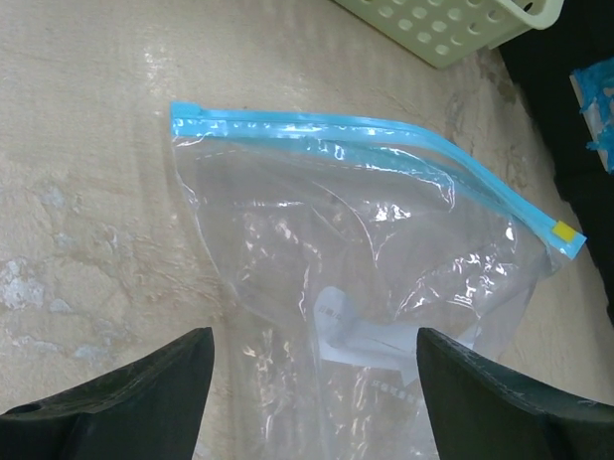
Quick one: lateral offset from the jaws to the pale green basket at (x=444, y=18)?
A) left by 3.0 inches
B) right by 3.0 inches
B) right by 3.0 inches

Estimate depth: the teal zip strip.
A) 4.6 inches
B) 7.6 inches
B) 7.6 inches

Estimate the left/right move needed to align the gripper with the teal zip strip.
A) right by 2.1 inches
B) left by 2.1 inches
B) left by 2.1 inches

how far do I still have to push forward to be even with the pale green basket
A) 7.0 inches
B) 14.7 inches
A) 7.0 inches

